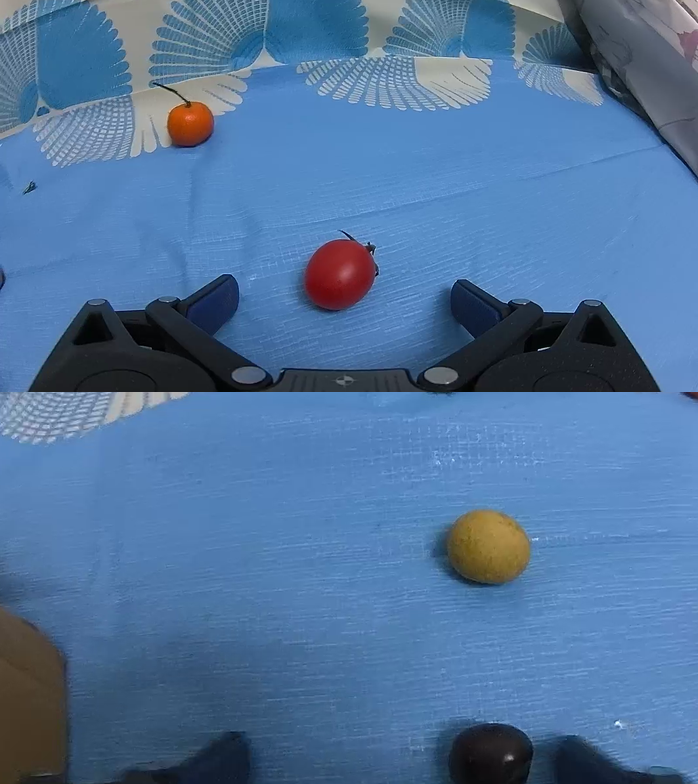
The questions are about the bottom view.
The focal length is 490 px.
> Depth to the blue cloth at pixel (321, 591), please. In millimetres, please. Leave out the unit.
173
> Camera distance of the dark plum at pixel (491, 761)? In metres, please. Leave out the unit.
0.134
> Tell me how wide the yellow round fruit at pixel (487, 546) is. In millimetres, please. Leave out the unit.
31
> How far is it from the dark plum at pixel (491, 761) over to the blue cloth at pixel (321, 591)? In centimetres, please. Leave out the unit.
8.4
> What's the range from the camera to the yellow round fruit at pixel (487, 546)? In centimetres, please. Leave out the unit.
16.2
